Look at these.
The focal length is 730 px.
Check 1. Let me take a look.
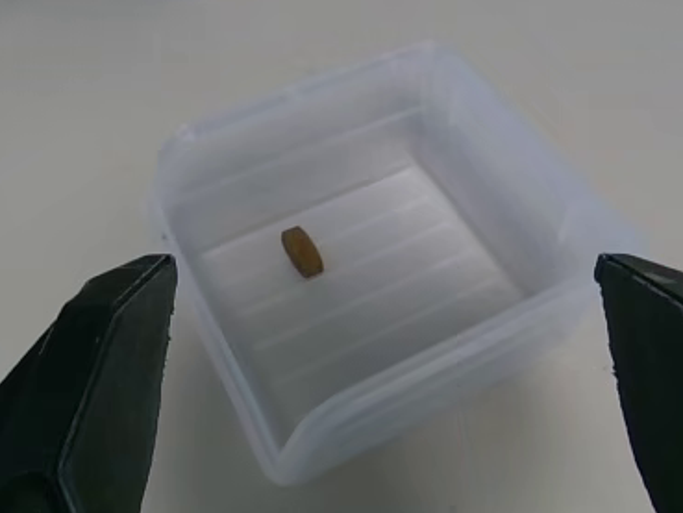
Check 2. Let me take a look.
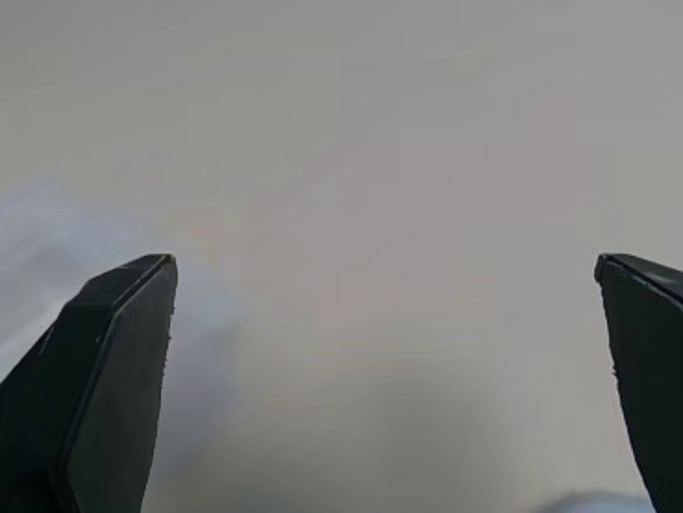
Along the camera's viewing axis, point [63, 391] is 8.4 cm out.
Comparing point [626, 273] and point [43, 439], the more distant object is point [626, 273].
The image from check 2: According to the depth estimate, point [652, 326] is 10.5 cm from the camera.
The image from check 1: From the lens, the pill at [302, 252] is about 21.4 cm away.
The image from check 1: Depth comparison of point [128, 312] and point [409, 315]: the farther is point [409, 315].
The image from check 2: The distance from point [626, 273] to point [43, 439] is 8.7 cm.
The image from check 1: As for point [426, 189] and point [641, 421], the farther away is point [426, 189].
